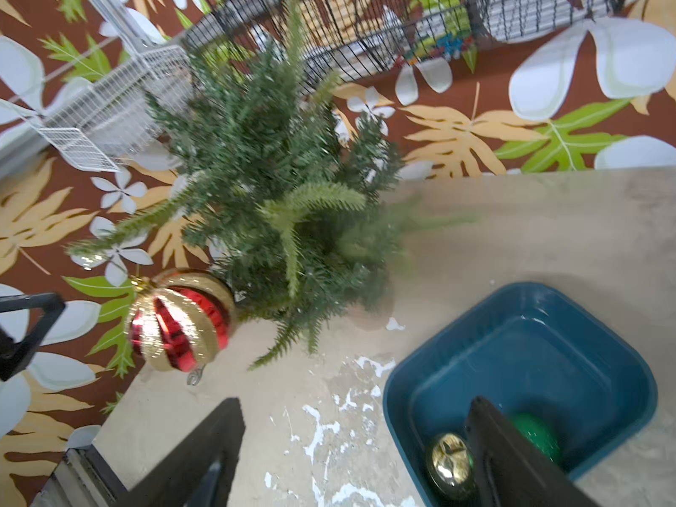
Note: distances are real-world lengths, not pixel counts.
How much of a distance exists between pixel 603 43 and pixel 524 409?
44.5 cm

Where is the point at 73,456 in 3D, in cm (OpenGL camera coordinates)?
(-54.0, -38.9, -61.3)

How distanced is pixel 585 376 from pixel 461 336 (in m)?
0.135

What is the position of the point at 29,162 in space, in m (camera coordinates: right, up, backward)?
(-0.558, 0.155, -0.546)

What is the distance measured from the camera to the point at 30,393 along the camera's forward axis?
581 mm

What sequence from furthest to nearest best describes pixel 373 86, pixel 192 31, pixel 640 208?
pixel 192 31, pixel 373 86, pixel 640 208

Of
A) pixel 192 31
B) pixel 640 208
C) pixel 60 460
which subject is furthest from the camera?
pixel 60 460

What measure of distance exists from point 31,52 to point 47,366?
555mm

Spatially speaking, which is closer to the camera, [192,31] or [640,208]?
[640,208]

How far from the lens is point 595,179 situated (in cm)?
44.2

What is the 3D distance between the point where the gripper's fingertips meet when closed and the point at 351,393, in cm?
36.2

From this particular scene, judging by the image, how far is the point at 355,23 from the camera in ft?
1.492

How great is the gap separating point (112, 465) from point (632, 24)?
1.031 metres

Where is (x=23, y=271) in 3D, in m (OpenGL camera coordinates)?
(-0.583, -0.031, -0.560)

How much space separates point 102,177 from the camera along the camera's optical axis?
646 millimetres

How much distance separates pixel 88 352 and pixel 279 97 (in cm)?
71.7

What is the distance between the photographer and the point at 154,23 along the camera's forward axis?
62.9 centimetres

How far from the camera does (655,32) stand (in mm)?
324

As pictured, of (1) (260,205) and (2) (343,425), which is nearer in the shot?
(1) (260,205)

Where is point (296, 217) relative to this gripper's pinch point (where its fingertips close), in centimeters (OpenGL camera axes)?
(-4.1, 7.9, -15.1)

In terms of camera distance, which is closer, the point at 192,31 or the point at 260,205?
the point at 260,205

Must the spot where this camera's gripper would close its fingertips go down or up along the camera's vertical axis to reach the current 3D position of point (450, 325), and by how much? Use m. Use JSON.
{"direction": "down", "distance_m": 0.034}

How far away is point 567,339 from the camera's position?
0.332 metres

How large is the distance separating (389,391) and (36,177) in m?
0.728

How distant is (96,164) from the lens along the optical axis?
58.3cm

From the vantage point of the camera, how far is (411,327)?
44.2 cm

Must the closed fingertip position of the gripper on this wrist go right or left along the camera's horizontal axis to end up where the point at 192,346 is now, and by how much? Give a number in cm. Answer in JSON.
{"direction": "left", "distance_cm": 10.6}
